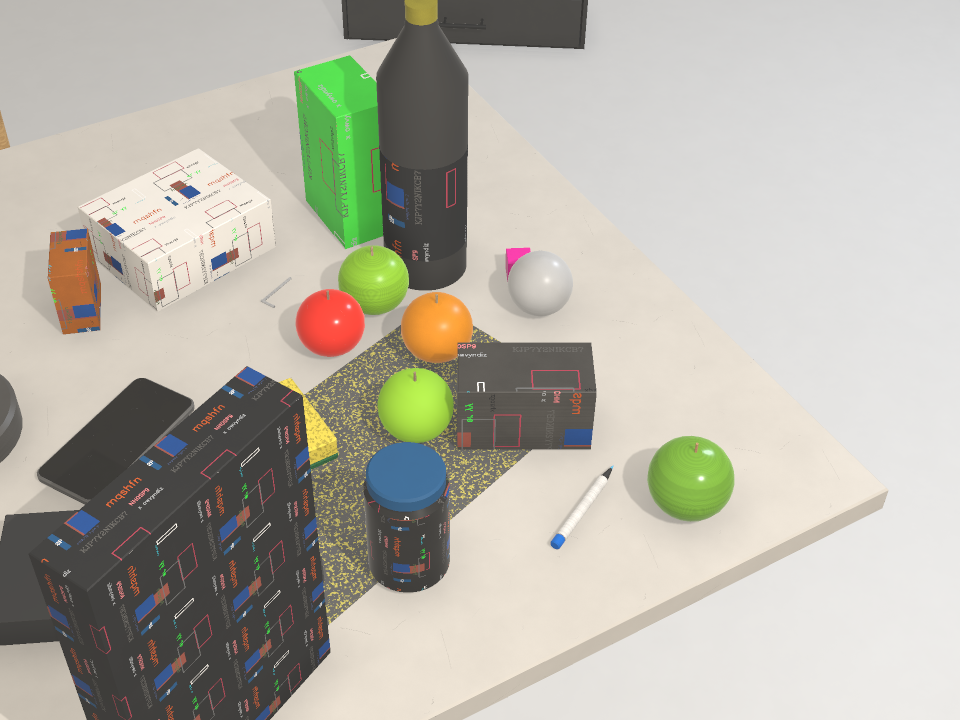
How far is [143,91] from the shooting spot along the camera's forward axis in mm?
2915

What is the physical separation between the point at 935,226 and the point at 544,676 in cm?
179.9

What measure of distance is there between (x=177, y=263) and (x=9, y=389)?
0.703 feet

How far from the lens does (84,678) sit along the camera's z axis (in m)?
0.86

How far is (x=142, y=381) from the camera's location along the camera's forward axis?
129.8 centimetres

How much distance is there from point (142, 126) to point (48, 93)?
1416mm

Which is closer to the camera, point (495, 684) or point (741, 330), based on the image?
point (495, 684)

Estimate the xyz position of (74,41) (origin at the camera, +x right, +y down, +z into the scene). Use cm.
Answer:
(-92.1, -72.3, 305.8)

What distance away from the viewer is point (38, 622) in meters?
1.07

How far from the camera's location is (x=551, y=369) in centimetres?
122.0

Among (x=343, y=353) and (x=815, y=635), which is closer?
(x=343, y=353)

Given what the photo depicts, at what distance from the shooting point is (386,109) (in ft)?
4.18

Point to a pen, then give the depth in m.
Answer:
(580, 509), 1.189 m

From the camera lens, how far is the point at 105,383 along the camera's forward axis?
1.31 m

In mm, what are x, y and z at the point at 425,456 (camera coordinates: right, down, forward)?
(-44, 78, 1082)

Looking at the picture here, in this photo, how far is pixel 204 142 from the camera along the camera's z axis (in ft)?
5.25

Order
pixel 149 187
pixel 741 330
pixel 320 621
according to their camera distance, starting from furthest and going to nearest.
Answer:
pixel 741 330, pixel 149 187, pixel 320 621

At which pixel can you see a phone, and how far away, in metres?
[115, 439], 1.243 metres

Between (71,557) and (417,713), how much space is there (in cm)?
36.4
